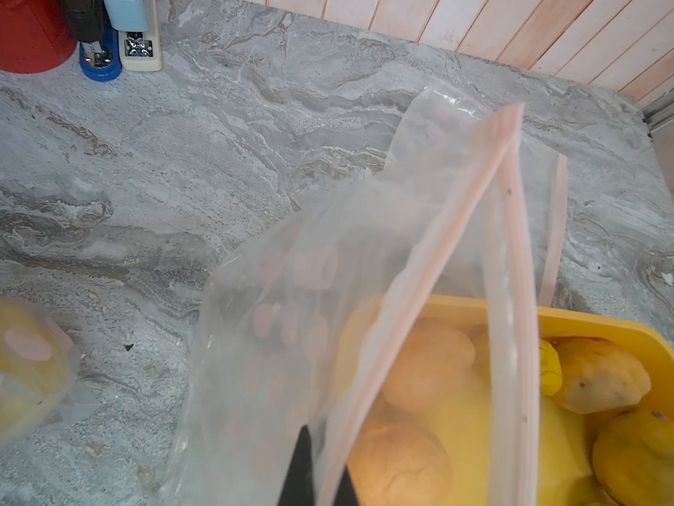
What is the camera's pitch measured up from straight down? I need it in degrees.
25
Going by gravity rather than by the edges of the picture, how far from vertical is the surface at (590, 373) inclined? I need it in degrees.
63
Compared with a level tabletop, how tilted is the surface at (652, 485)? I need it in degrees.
57
